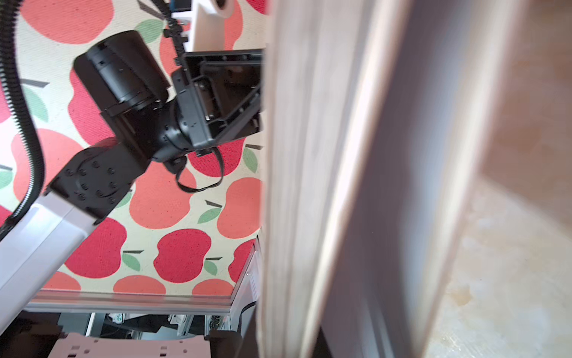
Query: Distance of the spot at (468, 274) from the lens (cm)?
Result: 23.2 cm
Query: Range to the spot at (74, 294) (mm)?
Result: 639 mm
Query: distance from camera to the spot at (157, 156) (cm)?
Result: 24.0 cm
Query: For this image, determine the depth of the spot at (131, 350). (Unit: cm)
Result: 31.6 cm
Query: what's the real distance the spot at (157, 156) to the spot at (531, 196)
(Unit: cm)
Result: 32.1 cm
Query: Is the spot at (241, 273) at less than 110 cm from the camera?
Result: yes
